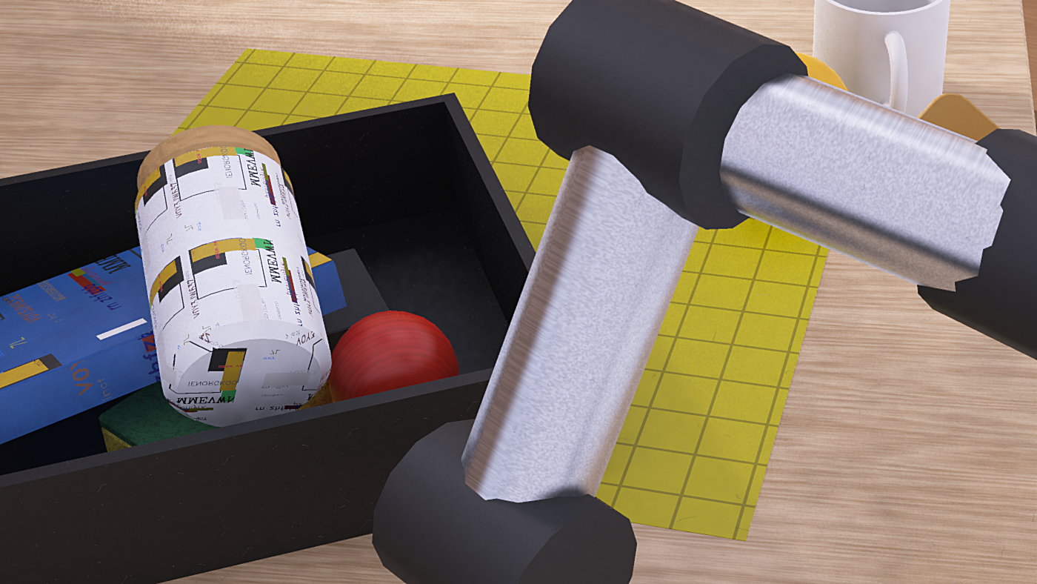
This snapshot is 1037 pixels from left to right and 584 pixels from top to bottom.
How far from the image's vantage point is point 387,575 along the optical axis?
81.0cm

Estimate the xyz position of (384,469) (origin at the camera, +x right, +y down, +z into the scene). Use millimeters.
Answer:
(-61, 81, 813)

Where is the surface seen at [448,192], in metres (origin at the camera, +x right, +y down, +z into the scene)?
(-0.041, -0.058, 1.041)

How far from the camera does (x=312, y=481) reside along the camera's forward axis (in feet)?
2.64

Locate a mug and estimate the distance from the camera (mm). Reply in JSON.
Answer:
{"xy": [885, 48], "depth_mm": 1058}

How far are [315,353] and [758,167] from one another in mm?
277

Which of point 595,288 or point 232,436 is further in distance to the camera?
point 232,436

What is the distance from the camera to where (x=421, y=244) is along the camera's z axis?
1.02m

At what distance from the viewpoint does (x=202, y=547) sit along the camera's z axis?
2.656 feet

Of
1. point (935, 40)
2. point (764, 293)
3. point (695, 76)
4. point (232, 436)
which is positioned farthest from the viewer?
point (935, 40)

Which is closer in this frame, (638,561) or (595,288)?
(595,288)

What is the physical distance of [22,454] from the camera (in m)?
0.89

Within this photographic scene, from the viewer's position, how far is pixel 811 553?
80.5cm

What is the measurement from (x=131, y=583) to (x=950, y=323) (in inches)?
17.21

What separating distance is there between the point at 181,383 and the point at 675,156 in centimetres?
30.1

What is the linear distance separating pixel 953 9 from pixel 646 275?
0.67 m

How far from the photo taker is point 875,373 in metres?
0.91

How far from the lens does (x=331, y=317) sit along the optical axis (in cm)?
93.3
